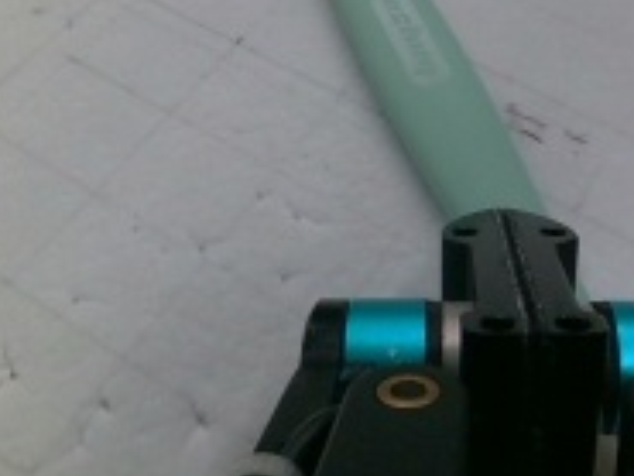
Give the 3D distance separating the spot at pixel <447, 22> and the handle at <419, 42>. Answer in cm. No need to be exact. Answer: Approximately 1 cm
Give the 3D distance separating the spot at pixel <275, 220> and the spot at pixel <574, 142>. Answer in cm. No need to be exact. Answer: Approximately 5 cm
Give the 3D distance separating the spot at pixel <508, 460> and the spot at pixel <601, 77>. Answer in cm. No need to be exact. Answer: Approximately 9 cm
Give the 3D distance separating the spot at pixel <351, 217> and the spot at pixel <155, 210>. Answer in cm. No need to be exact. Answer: Approximately 3 cm
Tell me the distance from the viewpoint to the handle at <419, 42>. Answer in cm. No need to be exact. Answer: Approximately 13 cm
